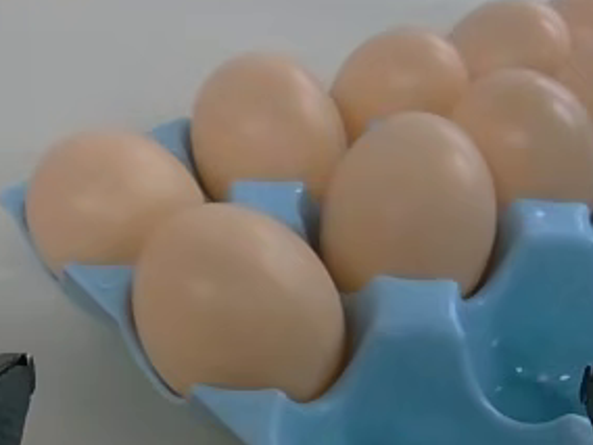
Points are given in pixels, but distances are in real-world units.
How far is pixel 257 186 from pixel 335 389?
57mm

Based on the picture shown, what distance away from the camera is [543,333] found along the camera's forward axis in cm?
17.7

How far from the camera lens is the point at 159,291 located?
0.15 meters

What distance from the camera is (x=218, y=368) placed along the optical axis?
0.14m

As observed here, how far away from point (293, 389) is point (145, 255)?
0.121 ft

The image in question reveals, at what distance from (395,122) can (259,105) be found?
1.36 inches

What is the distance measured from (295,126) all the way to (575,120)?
6.5 centimetres

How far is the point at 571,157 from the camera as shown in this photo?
0.637 feet

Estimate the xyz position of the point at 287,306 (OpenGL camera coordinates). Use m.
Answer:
(-0.002, -0.015, -0.148)

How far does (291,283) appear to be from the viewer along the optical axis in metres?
0.15

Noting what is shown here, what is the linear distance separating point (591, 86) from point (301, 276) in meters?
0.11

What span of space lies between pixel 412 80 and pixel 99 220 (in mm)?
90

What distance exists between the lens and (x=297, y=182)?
0.19 meters

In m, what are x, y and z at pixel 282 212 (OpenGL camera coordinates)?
(-0.003, 0.002, -0.181)

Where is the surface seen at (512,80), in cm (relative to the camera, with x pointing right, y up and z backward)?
(5.0, 3.3, -20.1)

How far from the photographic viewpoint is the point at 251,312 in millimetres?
145

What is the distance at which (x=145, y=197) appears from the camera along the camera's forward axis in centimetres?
17.2

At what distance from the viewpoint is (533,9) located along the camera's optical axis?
9.92 inches
